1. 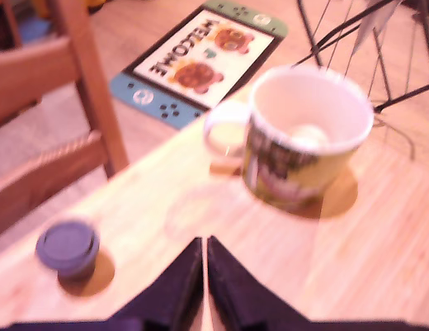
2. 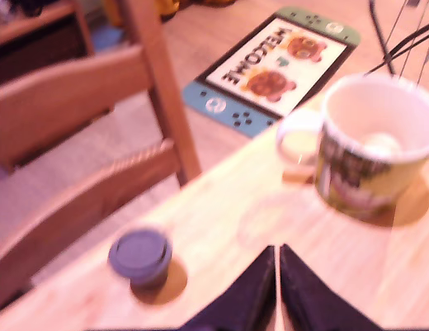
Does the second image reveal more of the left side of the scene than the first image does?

Yes.

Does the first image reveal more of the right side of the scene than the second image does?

Yes.

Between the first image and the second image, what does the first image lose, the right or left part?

Left.

